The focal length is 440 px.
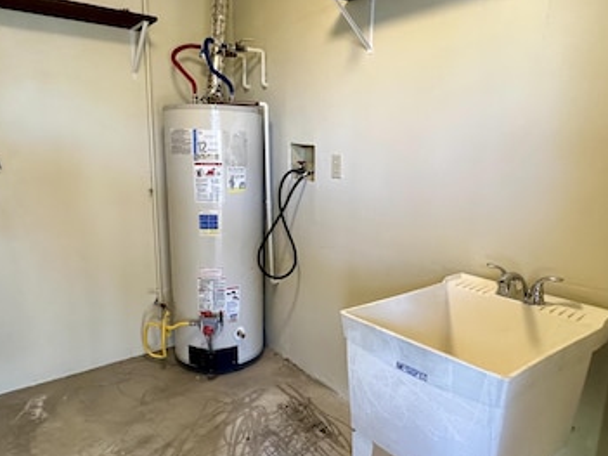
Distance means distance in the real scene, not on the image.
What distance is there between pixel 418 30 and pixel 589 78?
711mm

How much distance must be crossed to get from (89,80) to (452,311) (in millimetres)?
2266

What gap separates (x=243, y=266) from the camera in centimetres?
259

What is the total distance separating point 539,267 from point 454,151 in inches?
21.0

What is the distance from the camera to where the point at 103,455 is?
6.32 feet

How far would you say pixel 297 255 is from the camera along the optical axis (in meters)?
2.60

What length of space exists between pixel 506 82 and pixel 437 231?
61cm

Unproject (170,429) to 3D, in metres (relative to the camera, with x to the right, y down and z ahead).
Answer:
(-0.64, 0.98, 2.10)

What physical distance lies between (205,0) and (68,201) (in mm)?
1472

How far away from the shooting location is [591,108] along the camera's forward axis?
4.22ft

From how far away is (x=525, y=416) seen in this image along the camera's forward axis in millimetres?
996

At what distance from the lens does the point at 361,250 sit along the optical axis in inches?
84.9

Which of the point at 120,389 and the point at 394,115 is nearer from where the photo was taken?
the point at 394,115

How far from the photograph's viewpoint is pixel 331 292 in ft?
7.78

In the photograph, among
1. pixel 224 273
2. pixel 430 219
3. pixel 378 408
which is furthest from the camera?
pixel 224 273

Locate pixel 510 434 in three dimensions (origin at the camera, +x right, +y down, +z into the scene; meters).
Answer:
(0.47, 0.48, 0.97)

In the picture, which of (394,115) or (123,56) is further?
(123,56)

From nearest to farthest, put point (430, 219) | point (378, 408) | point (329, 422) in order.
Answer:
point (378, 408), point (430, 219), point (329, 422)

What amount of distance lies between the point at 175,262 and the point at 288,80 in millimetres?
1233

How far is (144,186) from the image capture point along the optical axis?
2.75m

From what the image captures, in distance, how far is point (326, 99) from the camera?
2251 mm

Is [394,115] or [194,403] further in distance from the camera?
[194,403]

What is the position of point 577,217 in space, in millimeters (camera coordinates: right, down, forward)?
(861, -29, 1343)
